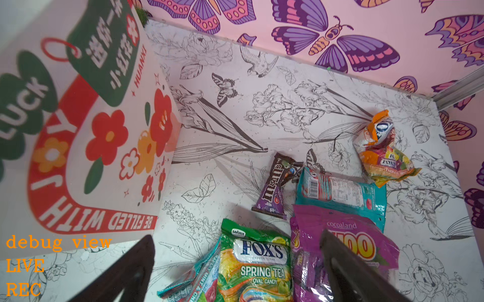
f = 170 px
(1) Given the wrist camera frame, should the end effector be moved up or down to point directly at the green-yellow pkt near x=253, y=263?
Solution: down
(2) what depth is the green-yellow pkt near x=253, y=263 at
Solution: 10.2 inches
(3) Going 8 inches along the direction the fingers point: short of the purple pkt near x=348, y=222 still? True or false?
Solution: false
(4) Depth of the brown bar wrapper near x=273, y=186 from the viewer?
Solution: 12.2 inches
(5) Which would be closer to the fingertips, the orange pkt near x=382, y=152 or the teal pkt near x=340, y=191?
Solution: the teal pkt
